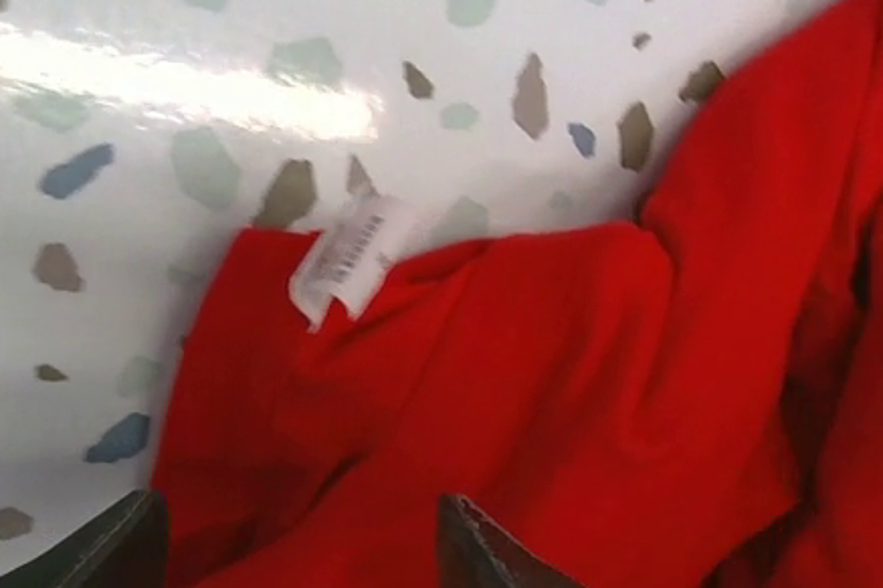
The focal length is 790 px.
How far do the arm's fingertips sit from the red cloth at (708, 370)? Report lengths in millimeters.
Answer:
About 99 mm
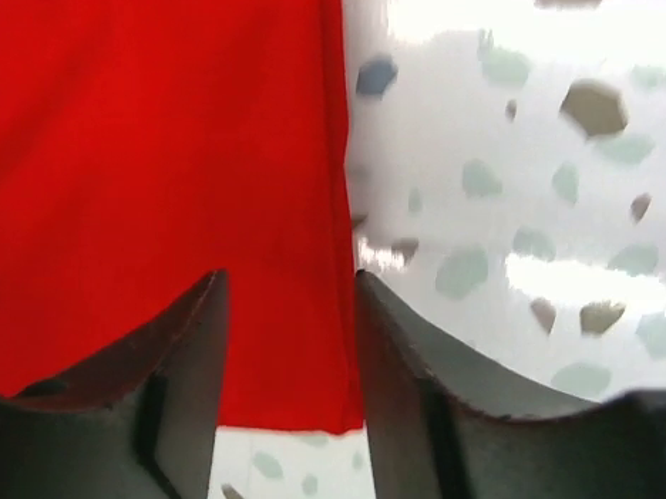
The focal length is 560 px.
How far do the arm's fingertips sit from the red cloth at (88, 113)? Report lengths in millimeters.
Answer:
About 113 mm
